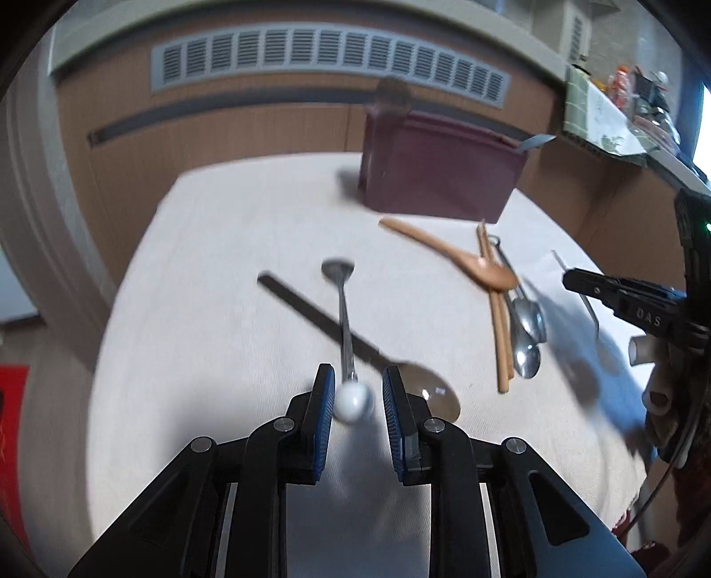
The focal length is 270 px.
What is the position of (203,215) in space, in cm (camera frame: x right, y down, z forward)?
(-16.3, -9.1, 25.0)

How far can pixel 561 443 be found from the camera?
12.9cm

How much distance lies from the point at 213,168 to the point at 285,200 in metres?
0.173

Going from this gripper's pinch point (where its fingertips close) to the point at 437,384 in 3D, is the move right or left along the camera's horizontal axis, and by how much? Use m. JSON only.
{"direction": "right", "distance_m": 0.049}

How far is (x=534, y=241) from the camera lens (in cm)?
30.0

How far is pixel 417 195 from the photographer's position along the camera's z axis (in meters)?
0.268

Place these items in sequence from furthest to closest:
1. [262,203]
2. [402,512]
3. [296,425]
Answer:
[262,203] → [402,512] → [296,425]

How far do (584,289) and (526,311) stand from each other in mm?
57

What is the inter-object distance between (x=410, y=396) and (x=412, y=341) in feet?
0.272

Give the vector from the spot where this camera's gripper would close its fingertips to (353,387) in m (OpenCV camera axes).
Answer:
(-0.001, 0.009, 0.003)

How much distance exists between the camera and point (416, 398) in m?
0.093

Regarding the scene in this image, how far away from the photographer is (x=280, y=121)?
0.330 m

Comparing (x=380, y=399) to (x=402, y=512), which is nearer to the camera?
(x=402, y=512)

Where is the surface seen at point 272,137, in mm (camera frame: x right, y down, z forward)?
(-126, -246, 345)

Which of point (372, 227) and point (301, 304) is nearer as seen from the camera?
point (301, 304)

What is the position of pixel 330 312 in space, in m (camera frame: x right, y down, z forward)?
(-0.017, 0.008, 0.184)

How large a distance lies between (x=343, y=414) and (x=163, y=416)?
0.105 meters

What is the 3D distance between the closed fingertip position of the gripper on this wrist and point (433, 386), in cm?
5.3

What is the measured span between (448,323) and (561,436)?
0.403 feet

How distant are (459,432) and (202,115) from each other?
0.452 meters

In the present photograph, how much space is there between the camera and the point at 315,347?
0.164m

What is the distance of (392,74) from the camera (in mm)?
307

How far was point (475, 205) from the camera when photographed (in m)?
0.283

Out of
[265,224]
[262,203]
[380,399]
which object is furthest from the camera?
[262,203]

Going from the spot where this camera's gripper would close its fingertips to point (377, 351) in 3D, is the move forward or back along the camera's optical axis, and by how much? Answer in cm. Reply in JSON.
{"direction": "forward", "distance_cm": 3.4}

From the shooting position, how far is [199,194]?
282mm

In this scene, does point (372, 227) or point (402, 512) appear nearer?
point (402, 512)
